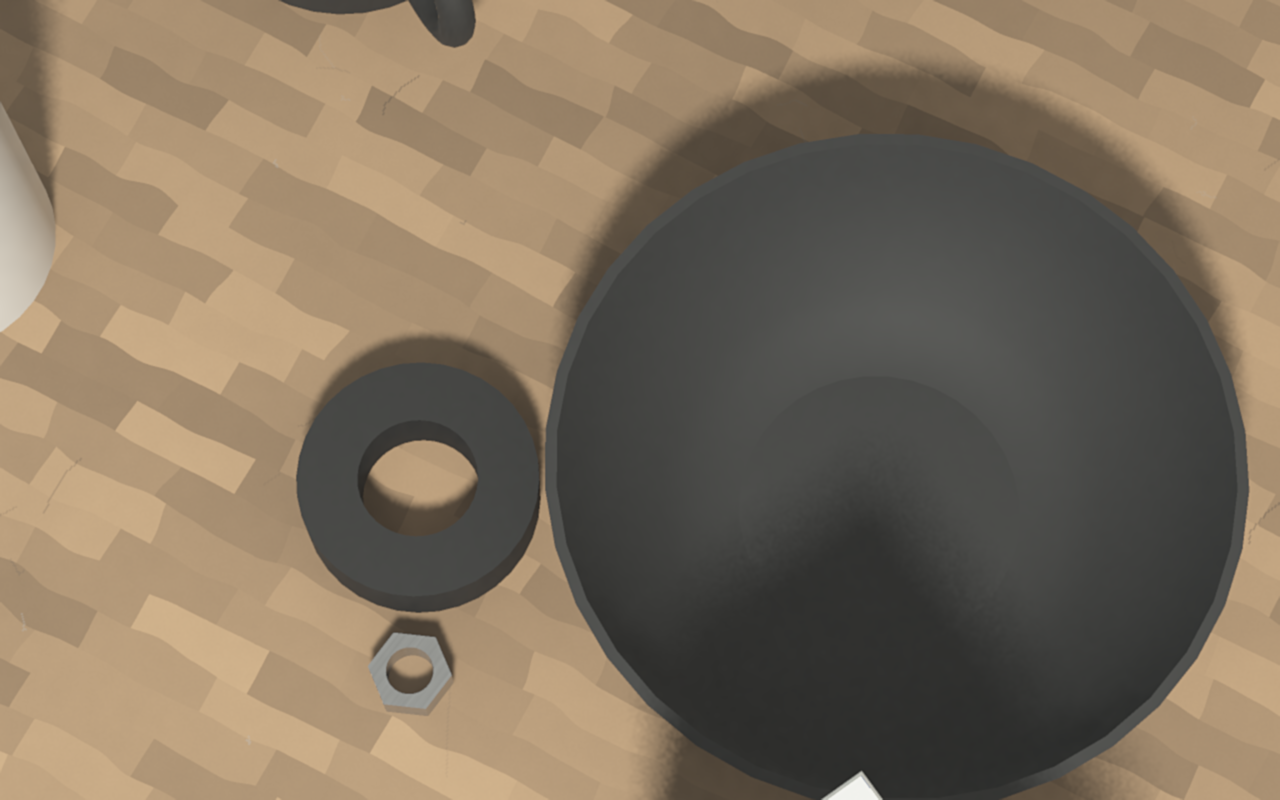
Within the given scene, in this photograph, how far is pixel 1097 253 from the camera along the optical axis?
0.750m

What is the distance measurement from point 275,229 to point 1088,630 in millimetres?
249

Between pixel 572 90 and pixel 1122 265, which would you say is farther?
pixel 572 90

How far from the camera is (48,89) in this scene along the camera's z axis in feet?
2.643

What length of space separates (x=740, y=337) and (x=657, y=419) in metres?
0.034

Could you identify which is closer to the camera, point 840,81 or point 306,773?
point 306,773

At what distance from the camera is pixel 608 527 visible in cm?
73.8

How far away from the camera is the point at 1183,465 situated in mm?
741

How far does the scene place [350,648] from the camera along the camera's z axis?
75.8 cm

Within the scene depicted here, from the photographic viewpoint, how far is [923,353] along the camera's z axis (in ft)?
2.556

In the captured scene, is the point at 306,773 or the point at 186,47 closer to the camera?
the point at 306,773

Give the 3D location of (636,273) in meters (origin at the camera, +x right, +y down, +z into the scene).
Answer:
(-0.001, -0.033, 0.741)

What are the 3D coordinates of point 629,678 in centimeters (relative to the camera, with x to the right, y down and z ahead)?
(-0.3, 6.9, 70.3)

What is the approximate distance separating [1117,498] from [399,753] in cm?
20.2

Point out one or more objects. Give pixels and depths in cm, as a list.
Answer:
- nut (401,650): 74.9 cm
- bowl (896,470): 77.0 cm

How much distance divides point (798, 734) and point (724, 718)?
0.021 meters

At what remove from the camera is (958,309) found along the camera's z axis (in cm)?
77.5

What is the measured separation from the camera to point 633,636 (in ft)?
2.369
